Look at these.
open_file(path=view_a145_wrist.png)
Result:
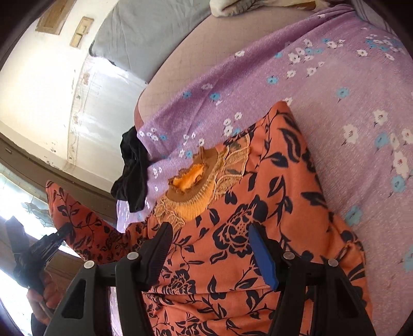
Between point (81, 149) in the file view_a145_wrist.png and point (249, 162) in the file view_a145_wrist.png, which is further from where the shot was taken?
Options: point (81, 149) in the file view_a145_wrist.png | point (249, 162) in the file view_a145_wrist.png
point (81, 149) in the file view_a145_wrist.png
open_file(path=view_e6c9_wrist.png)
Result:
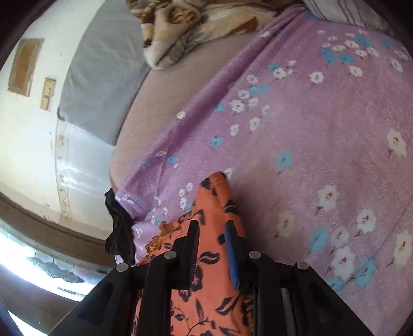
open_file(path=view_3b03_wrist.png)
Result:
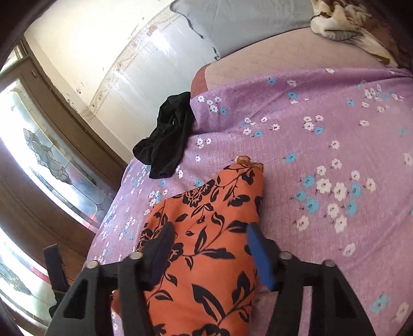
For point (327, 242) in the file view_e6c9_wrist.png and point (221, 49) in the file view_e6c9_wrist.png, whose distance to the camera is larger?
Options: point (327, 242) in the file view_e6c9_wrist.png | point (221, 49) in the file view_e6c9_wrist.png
point (221, 49) in the file view_e6c9_wrist.png
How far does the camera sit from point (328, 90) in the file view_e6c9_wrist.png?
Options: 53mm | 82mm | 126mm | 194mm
126mm
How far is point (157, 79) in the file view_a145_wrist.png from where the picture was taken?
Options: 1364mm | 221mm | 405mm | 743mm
405mm
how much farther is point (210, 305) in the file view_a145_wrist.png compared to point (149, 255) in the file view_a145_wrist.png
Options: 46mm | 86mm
86mm
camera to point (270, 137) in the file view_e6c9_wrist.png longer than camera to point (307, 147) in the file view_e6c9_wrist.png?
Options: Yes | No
Yes
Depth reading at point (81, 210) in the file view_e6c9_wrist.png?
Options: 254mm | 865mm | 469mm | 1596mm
865mm
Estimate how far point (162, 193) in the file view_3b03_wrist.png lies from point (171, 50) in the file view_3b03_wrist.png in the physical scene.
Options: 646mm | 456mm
646mm
